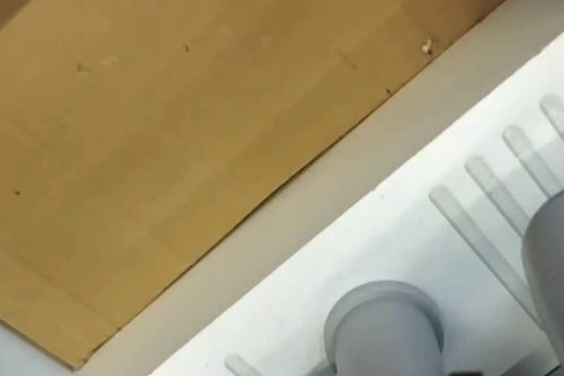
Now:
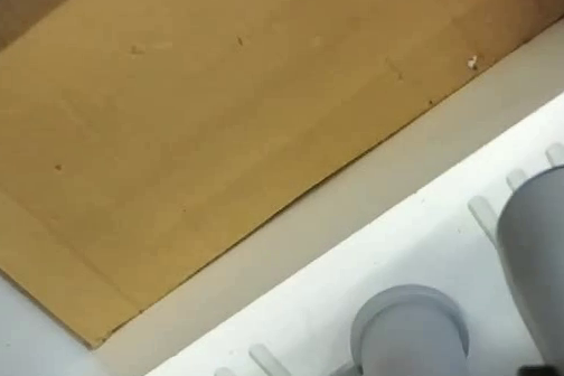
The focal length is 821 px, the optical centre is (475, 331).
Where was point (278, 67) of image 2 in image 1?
[228, 71]
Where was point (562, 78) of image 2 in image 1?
[513, 58]
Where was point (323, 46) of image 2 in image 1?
[272, 45]
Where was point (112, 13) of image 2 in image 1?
[53, 32]
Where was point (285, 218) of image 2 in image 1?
[253, 223]
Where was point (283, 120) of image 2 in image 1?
[240, 123]
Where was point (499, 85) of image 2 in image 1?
[453, 69]
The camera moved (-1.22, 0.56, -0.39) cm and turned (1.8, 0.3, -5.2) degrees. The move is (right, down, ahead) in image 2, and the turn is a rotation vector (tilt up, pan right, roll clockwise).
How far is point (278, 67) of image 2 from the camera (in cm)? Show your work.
In image 1: (228, 71)
Lens distortion: small
Corrected for the turn = (228, 71) rotated by (-1.8, -0.3, 5.2) degrees = (249, 77)
Parallax in x = 249 - 278 = -29 px
Pixels from centre = 249 - 475 = -226 px
Depth = (focal length * move right - pixels from centre * move ahead) / parallax = (821 * (-1.22) - (-226) * (-0.39)) / (-29) = (-1001.62 - 88.14) / (-29) = -1089.76 / (-29) = 37.6 cm
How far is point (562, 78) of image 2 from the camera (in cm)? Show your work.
In image 1: (513, 58)
Lens distortion: small
Corrected for the turn = (513, 58) rotated by (-1.8, -0.3, 5.2) degrees = (532, 91)
Parallax in x = 532 - 562 = -30 px
Pixels from centre = 532 - 475 = 57 px
Depth = (focal length * move right - pixels from centre * move ahead) / parallax = (821 * (-1.22) - 57 * (-0.39)) / (-30) = (-1001.62 - (-22.23)) / (-30) = -979.39 / (-30) = 32.6 cm
